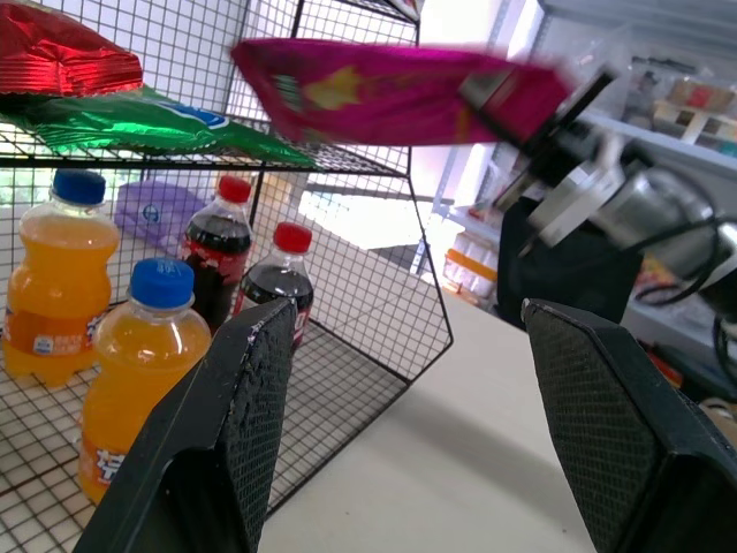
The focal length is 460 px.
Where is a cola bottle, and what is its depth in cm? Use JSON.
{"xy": [215, 242], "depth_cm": 38.0}
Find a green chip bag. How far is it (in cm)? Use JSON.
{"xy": [139, 120], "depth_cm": 17.5}
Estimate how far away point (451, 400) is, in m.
0.479
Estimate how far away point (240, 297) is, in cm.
34.6
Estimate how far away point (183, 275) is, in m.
0.226
